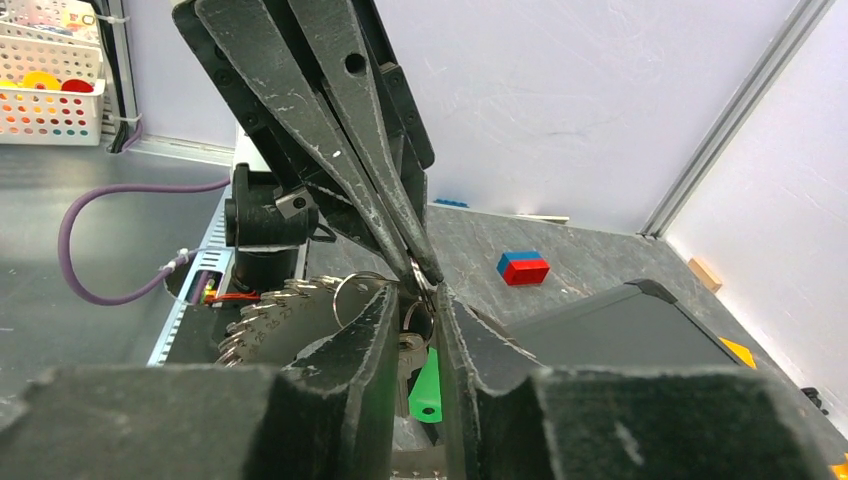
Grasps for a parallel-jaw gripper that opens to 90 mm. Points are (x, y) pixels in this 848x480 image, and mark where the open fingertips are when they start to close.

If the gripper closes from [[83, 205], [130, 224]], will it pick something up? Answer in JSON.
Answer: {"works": true}

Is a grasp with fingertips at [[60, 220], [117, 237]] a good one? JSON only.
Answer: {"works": true}

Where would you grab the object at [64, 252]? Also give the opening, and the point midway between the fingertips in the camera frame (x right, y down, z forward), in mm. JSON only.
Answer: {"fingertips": [[89, 211], [123, 219]], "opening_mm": 29, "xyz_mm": [-276, -23, 375]}

